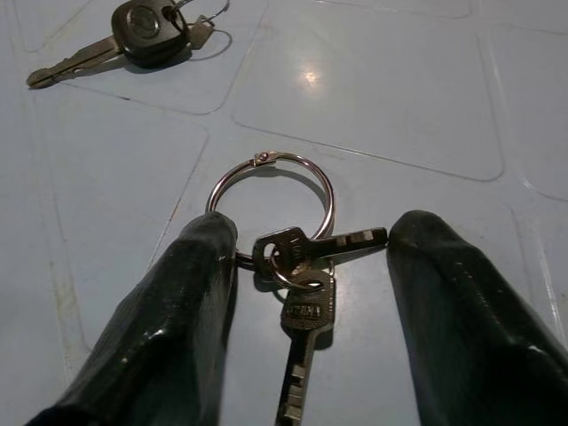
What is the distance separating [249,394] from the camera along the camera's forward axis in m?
0.09

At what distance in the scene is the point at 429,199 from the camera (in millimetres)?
118

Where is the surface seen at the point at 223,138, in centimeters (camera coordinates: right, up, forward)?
(-2.3, 2.7, 14.0)

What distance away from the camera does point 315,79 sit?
0.15 m

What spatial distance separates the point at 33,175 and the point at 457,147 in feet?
0.51

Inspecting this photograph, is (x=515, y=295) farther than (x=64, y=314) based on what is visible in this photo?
No

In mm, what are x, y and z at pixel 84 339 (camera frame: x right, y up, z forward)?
(-51, -34, 95)

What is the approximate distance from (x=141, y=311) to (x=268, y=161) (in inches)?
2.82

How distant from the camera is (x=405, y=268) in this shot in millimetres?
93

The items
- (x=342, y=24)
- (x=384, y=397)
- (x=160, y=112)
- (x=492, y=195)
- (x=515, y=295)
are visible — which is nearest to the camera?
(x=515, y=295)

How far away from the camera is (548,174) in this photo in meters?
0.12

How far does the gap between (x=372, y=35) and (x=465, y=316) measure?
5.90 inches

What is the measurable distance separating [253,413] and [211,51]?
14.9cm

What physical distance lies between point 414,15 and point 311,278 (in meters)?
0.16

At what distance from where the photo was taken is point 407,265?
9.1 cm

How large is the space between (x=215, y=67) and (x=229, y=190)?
0.07m

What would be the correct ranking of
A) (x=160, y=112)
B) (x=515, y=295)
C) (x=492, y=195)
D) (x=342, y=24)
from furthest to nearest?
(x=342, y=24), (x=160, y=112), (x=492, y=195), (x=515, y=295)

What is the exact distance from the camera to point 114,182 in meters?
0.13

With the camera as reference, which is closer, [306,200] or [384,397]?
[384,397]

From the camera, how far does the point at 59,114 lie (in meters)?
0.15

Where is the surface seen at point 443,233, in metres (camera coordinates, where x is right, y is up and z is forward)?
(0.039, -0.006, 0.087)

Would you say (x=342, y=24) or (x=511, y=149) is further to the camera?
(x=342, y=24)

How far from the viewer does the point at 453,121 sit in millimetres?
140
